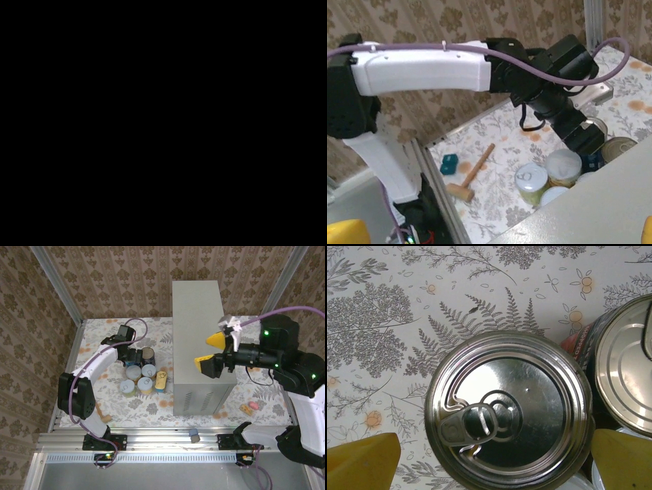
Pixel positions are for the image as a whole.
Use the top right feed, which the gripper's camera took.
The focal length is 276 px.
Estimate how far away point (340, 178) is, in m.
0.858
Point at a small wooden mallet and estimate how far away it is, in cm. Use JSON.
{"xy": [472, 175], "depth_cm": 72.5}
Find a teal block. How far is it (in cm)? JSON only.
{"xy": [449, 163], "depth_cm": 75.6}
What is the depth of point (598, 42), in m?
1.008
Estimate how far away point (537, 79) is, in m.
0.404
